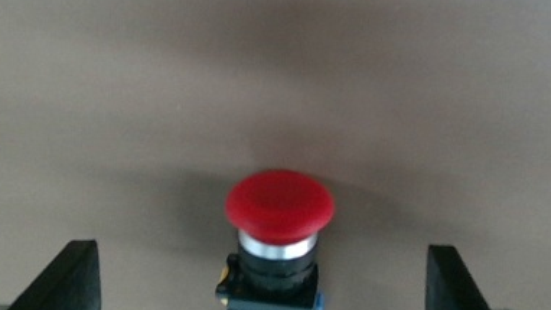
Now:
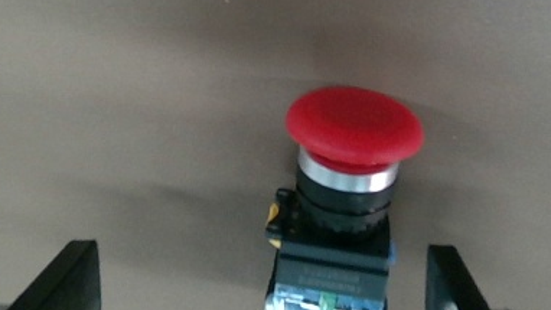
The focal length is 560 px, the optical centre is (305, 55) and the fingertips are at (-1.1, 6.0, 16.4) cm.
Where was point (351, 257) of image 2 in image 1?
out of view
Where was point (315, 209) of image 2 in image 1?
[252, 274]
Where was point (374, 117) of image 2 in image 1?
[294, 199]
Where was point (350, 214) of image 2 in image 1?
[280, 276]
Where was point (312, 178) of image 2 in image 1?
[248, 250]
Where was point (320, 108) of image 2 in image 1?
[253, 194]
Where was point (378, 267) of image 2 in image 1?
out of view
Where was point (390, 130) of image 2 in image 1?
[307, 208]
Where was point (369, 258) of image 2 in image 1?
out of view
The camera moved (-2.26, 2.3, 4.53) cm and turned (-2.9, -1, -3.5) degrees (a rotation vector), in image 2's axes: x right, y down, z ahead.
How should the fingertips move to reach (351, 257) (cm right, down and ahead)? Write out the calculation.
Same point in image 1: out of view, so can't triangulate
Depth by eye ≈ 15.9 cm
Right of the camera = (x - centre x) × depth / focal length = (351 - 305) × 15.9 / 560 = 1.3 cm
Down from the camera = (y - centre y) × depth / focal length = (257 - 55) × 15.9 / 560 = 5.7 cm
From the fingertips = (right, down, depth) - fingertips = (1.3, 5.7, 15.9) - (-1.1, 6.0, 16.4) = (2.4, -0.3, -0.5) cm
If I closed now, would that point be between the fingertips? maybe
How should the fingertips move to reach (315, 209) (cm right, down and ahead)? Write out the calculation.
Same point in image 1: (252, 274)
Lens distortion: small
Without the rotation = (252, 274) rotated by (2.9, 1, 3.5) degrees = (251, 238)
Disparity in x = 251 - 315 = -64 px
Pixels from centre = 251 - 305 = -54 px
Depth = (focal length × move right - pixels from centre × move ahead) / disparity = (560 × (-2.26) - (-54) × 4.53) / (-64) = (-1265.6 - (-244.62)) / (-64) = -1020.98 / (-64) = 16.0 cm
Right of the camera = (x - centre x) × depth / focal length = (315 - 305) × 16.0 / 560 = 0.3 cm
Down from the camera = (y - centre y) × depth / focal length = (209 - 55) × 16.0 / 560 = 4.4 cm
From the fingertips = (right, down, depth) - fingertips = (0.3, 4.4, 16.0) - (-1.1, 6.0, 16.4) = (1.4, -1.6, -0.4) cm
If I closed now, would that point be between the fingertips? maybe
